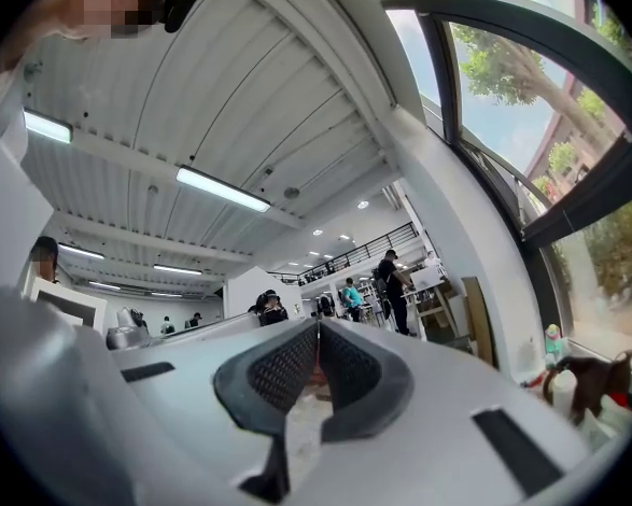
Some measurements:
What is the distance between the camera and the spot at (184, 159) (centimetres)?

139.5 cm

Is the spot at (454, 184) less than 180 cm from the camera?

yes

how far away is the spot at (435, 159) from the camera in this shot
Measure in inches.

34.1 in

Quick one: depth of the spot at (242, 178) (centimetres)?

190.0 cm

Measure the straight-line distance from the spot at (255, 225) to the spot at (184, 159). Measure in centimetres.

171.4 cm

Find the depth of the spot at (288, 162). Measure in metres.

1.845 m

